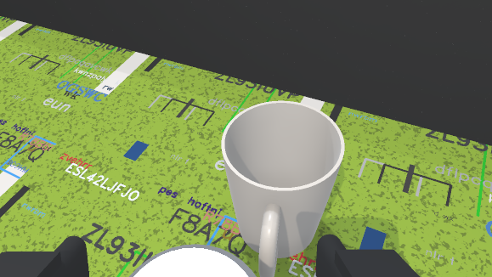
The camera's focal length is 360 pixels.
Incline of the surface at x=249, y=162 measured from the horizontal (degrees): 86
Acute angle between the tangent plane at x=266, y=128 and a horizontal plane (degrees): 87
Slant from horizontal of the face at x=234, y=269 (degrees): 1
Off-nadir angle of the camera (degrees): 43
